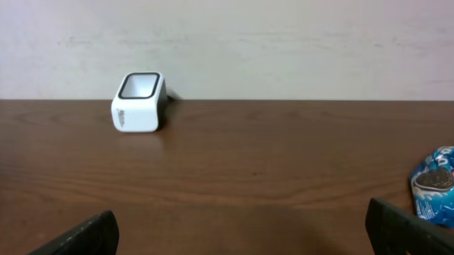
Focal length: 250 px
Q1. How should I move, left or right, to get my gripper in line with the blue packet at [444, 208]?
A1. Right, as far as I can tell.

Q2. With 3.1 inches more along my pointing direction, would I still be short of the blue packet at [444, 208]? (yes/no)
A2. yes

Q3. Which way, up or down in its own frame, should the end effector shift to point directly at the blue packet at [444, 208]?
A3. You'd move down.

